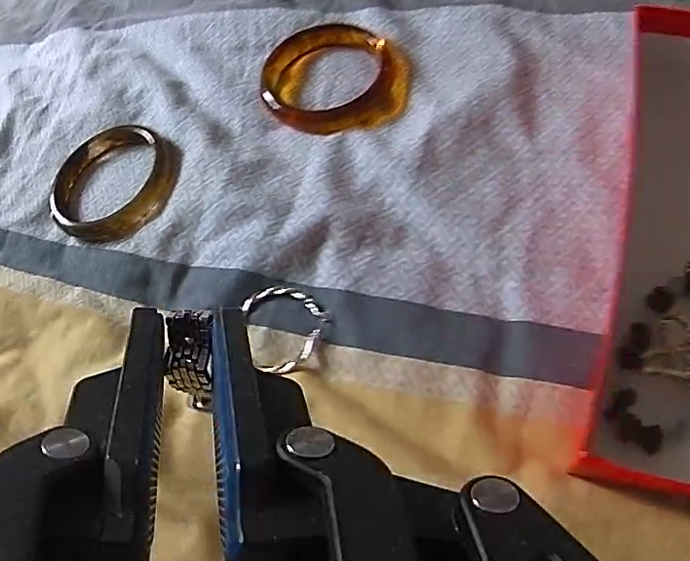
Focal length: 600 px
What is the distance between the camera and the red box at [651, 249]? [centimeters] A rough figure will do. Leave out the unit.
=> 23
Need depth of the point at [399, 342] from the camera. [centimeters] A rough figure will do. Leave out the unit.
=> 24
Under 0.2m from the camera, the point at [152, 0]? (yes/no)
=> no
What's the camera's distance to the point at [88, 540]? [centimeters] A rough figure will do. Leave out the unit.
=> 7
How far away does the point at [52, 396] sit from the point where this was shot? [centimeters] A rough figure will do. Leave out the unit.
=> 26
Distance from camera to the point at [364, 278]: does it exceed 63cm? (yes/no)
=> no
